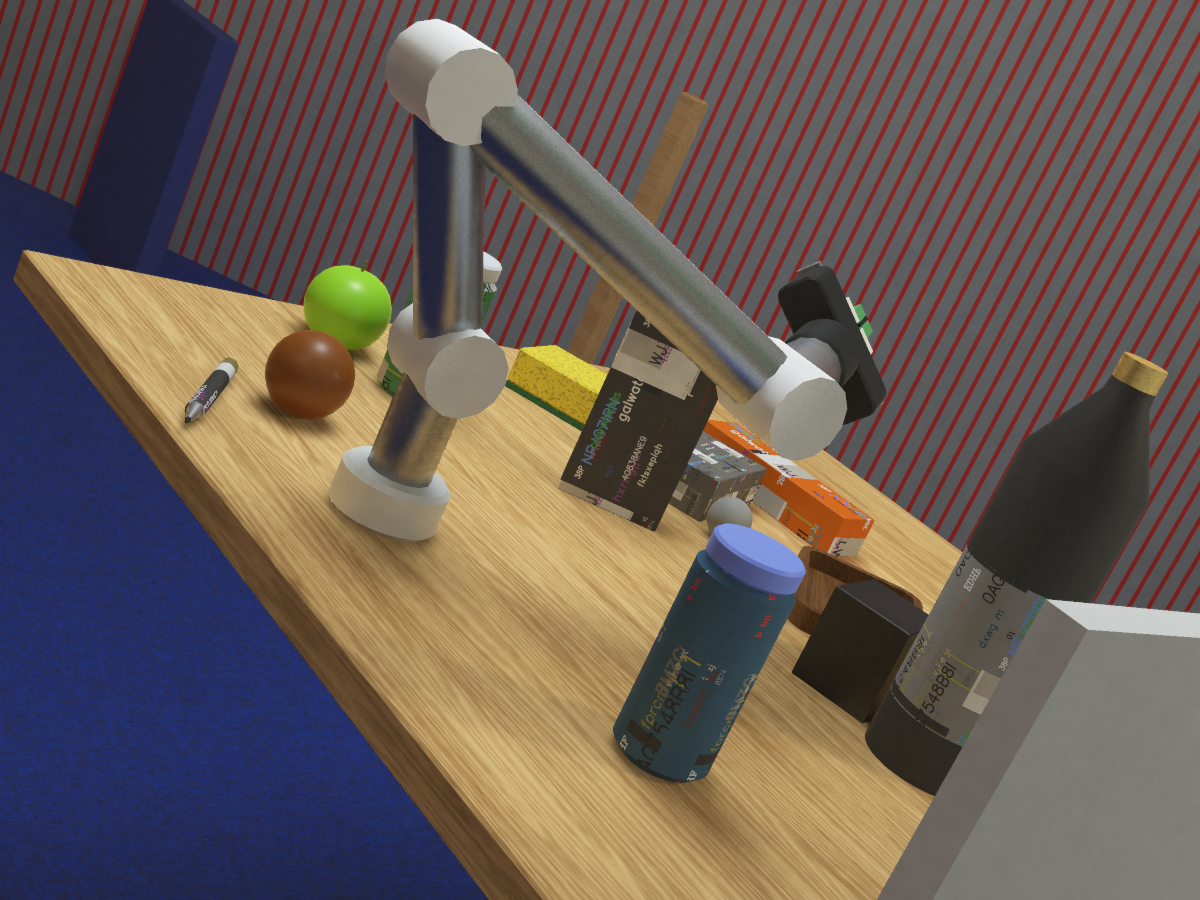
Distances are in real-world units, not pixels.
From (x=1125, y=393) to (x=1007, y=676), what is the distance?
48.0 centimetres

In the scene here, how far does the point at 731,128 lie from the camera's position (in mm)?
3722

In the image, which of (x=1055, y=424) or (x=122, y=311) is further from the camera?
(x=122, y=311)

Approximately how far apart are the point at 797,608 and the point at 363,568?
0.385 meters

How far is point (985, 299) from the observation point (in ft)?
12.242

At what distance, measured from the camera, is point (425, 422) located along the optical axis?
1.081 metres

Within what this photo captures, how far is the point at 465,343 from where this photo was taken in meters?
1.052

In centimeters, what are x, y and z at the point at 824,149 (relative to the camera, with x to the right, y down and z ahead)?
(50.9, -68.1, 370.3)

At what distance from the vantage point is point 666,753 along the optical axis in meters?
0.931

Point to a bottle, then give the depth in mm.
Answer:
(1020, 565), 1038 mm

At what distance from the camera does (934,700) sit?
107.1 cm

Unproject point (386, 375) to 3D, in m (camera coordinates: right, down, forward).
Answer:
(-0.178, -0.062, 1.363)

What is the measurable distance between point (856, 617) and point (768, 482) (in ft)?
1.238

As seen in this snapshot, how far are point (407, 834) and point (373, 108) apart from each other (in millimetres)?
2179

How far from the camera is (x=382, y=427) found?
1099 mm

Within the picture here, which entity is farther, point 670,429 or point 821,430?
point 670,429

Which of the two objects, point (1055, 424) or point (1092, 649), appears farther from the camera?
point (1055, 424)

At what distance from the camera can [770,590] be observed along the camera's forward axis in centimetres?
90.3
